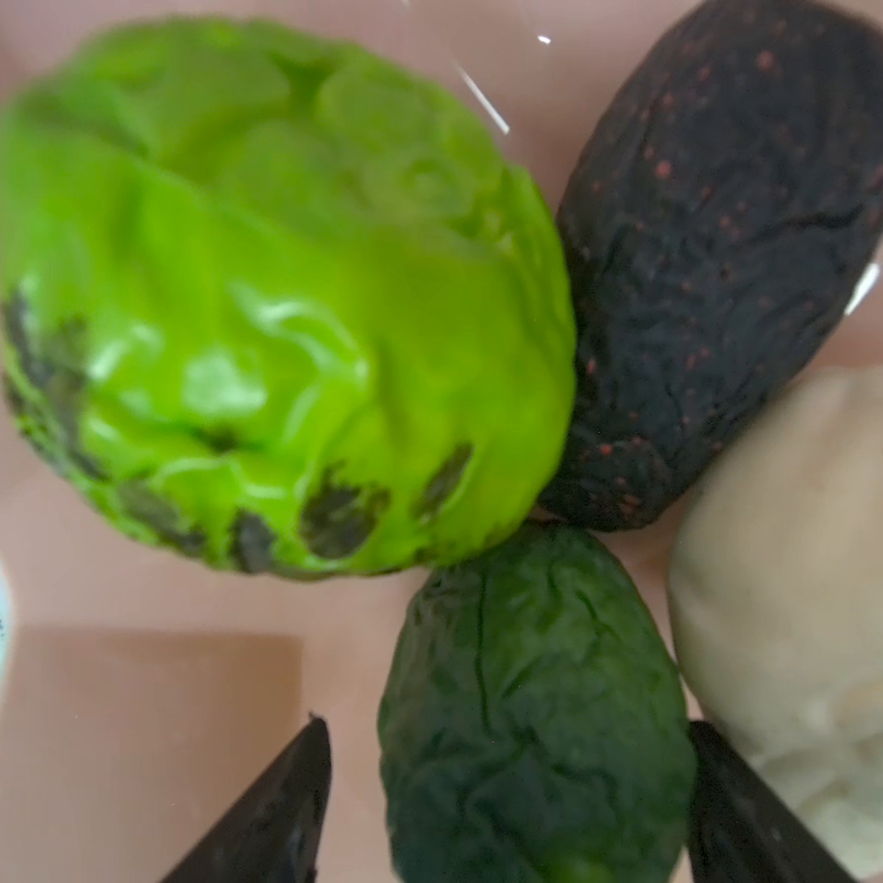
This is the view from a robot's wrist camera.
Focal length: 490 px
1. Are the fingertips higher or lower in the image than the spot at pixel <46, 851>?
In the image, the fingertips appear higher than the spot at pixel <46, 851>.
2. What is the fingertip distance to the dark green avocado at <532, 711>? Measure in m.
About 0.028 metres straight-line.
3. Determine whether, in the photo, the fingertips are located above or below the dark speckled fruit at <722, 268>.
The fingertips appear below the dark speckled fruit at <722, 268> in the photo.
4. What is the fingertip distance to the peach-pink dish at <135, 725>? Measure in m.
About 0.071 metres straight-line.
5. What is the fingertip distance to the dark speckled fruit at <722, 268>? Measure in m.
About 0.085 metres straight-line.
